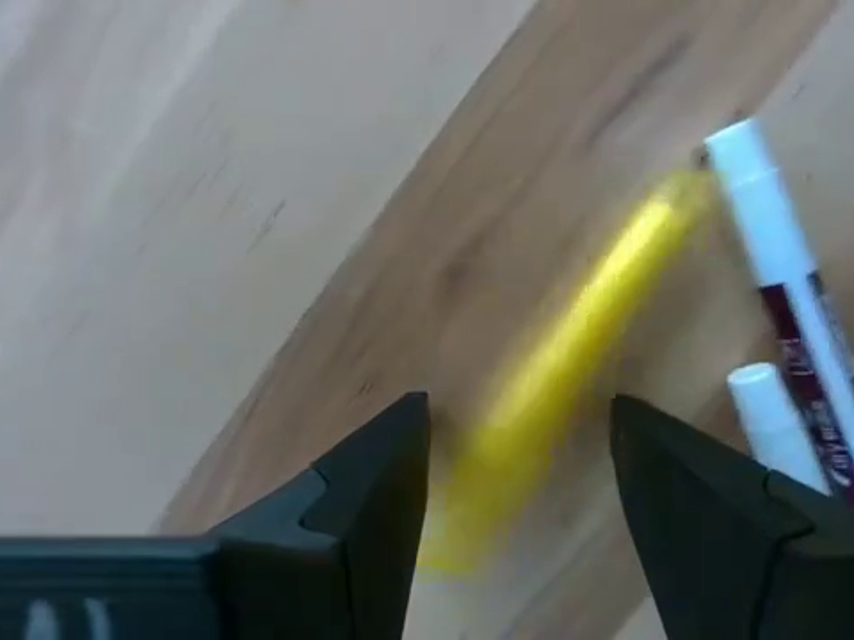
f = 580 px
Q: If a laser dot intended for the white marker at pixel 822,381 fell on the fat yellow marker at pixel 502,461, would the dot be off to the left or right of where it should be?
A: left
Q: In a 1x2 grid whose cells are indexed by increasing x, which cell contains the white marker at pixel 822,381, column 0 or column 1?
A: column 1
